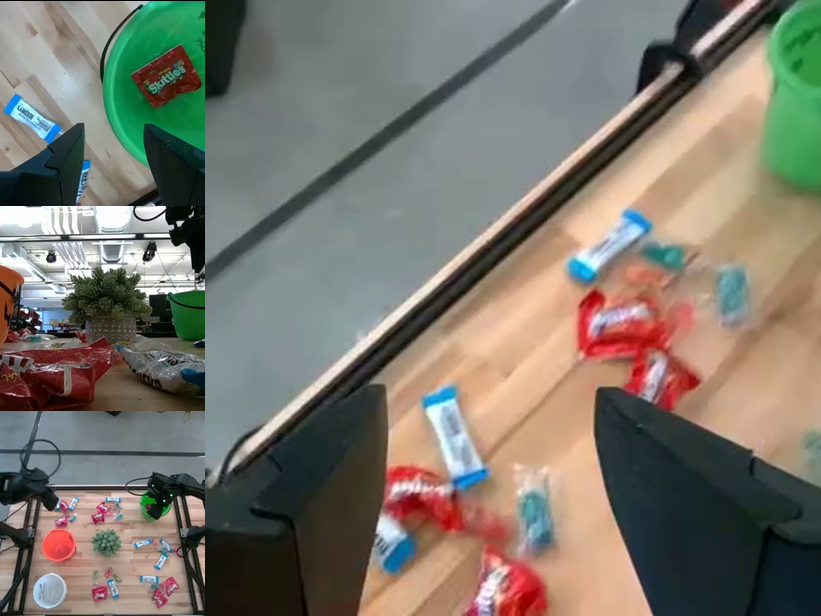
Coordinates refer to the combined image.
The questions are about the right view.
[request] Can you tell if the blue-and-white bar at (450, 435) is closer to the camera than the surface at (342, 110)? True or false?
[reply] true
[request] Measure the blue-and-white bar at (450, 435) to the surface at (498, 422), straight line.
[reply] Looks like 0.05 meters.
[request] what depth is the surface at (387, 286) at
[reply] 1.59 meters.
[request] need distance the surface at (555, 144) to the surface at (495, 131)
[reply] roughly 0.21 meters
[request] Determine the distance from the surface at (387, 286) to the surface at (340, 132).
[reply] Looks like 0.72 meters.
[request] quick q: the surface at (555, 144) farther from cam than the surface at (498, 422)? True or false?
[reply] true
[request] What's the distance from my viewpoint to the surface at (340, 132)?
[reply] Around 1.94 meters.
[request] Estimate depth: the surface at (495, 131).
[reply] It's 1.87 meters away.
